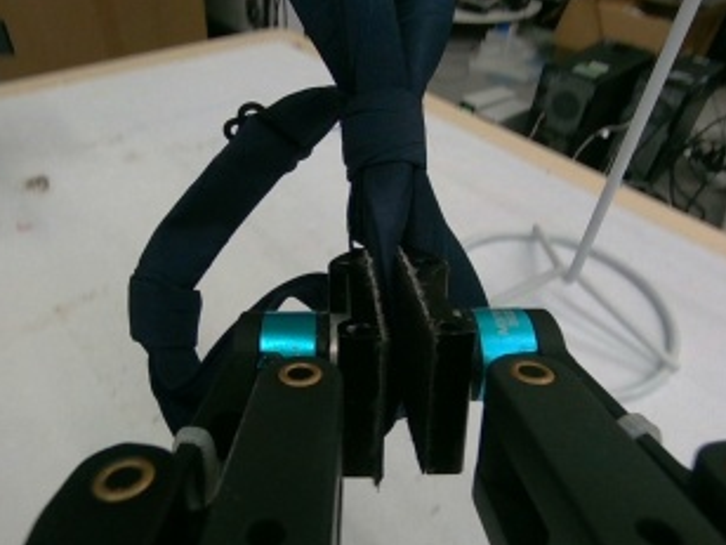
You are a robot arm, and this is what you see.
- What depth would a depth sensor at the camera report for the strap seen at (385, 97), in centimeters? Round it.
- 11 centimetres
- Compute the depth of the surface at (524, 303) in camera coordinates. Report lengths in centimeters. Round it.
- 31 centimetres
- Please report the distance between the lens and the surface at (43, 300). Report lengths in centimeters. Round it.
- 28 centimetres
- Give the depth of the surface at (581, 27) relative to the camera. Report lengths in centimeters. Round it.
- 233 centimetres
- Give the depth of the surface at (720, 208) relative to the camera. Report lengths in centimeters. Round it.
- 171 centimetres
- Determine whether the surface at (45, 458) or the surface at (515, 102) is closer to the camera.
- the surface at (45, 458)
- How far do you reckon the surface at (524, 303) is from the strap seen at (385, 97), in centimeters? Round it.
- 23 centimetres
